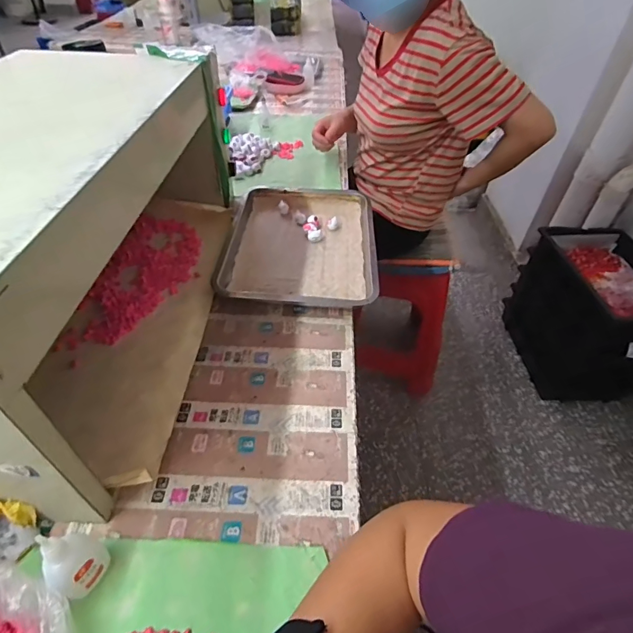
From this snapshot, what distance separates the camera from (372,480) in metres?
1.146

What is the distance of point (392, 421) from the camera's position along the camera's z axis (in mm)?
1288

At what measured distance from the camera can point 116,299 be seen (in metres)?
0.625

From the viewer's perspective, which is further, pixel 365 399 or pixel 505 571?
pixel 365 399

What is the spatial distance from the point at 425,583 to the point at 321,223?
2.143 feet

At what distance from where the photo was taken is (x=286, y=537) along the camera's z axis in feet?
1.334

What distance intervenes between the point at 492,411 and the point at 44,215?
128.7 centimetres

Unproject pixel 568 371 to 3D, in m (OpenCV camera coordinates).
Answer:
(0.799, 0.174, 1.291)

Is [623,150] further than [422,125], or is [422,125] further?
[623,150]

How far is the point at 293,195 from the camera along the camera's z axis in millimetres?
850

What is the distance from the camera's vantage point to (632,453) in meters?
1.129

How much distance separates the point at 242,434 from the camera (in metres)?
0.489

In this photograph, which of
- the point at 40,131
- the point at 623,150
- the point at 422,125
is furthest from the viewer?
the point at 623,150

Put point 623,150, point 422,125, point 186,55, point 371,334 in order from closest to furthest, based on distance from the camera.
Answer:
1. point 186,55
2. point 422,125
3. point 623,150
4. point 371,334

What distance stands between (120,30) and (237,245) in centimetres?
214.2

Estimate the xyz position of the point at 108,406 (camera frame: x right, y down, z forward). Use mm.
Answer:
(-251, 109, 490)

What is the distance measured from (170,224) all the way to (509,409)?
1117 mm

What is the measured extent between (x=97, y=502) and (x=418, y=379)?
1075 mm

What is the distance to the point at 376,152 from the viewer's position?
94.2cm

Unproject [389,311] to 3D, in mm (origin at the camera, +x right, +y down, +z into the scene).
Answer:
(294, -20, 1628)

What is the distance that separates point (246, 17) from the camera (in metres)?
2.126

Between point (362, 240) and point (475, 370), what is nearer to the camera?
point (362, 240)

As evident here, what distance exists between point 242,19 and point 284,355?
2224 mm
